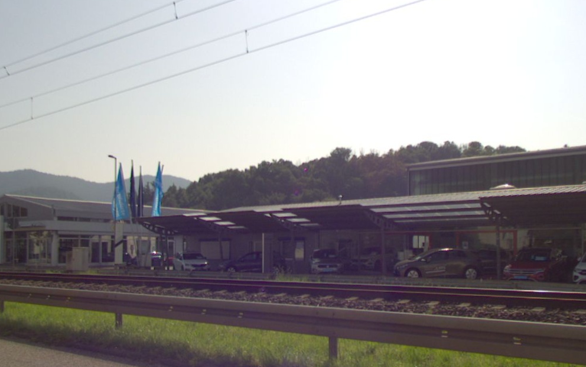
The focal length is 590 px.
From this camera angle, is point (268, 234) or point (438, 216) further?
point (268, 234)

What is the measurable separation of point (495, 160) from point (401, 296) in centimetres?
3426

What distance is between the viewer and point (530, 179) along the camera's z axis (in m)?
42.1

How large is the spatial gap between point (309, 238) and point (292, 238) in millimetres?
1363

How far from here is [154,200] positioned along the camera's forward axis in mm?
43060

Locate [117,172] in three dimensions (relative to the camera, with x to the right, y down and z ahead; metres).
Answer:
(-13.10, -0.77, 43.75)

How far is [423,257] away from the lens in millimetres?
28360

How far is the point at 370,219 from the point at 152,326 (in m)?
21.4

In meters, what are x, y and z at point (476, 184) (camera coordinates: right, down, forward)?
(13.43, 0.19, 43.96)

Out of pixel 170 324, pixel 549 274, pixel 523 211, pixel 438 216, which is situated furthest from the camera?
pixel 438 216

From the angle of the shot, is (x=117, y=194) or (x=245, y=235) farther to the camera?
(x=117, y=194)

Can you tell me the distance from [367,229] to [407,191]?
14.4m

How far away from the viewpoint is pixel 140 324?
9.51m

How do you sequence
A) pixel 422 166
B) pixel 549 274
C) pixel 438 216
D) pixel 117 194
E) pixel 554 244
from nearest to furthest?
pixel 549 274 < pixel 438 216 < pixel 117 194 < pixel 422 166 < pixel 554 244

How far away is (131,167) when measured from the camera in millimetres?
42379

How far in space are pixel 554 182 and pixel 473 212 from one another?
16161mm

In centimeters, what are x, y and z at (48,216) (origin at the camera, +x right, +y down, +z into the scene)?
(-2215, 293, 5263)

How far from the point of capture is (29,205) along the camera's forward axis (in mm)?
54303

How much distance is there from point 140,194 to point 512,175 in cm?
2741

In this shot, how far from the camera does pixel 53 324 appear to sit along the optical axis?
31.0 feet

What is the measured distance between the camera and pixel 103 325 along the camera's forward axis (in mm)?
9314

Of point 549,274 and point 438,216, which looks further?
point 438,216

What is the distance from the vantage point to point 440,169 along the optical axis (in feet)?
150
